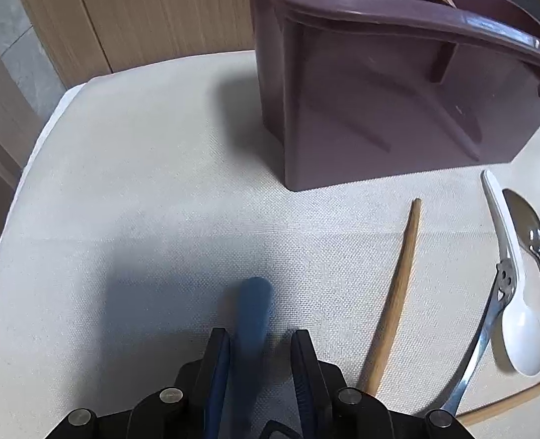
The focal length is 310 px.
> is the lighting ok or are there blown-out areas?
Lighting is soft and fairly even, with gentle shadows and no major blown-out areas.
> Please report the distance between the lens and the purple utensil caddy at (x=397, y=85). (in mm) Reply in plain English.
I'd say 101 millimeters.
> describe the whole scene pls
A wrist camera view looks down at a light-coloured surface, with dark gripper jaws at the bottom on either side of a blue, rounded-end handle-like item. A dark purple container sits at the upper right. Thin wooden sticks, a white spoon, a metallic spoon and a grey-blue utensil lie along the right side.
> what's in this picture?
A dark gripper is over a pale surface with a blue rounded-end item between its jaws, a purple bin at the top, and sticks and spoons on the right.
